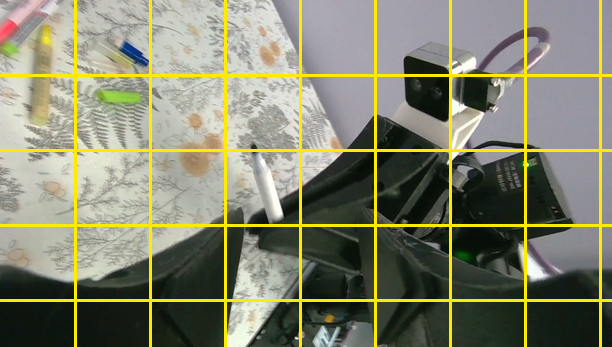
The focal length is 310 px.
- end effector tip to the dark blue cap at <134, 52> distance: 336 mm
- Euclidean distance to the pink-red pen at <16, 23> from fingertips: 332 mm
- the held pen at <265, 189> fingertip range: 31 mm
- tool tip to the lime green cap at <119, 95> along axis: 201 mm
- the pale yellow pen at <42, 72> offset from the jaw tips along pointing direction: 174 mm
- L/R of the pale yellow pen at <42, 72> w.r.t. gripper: Left
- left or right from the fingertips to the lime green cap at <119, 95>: Left
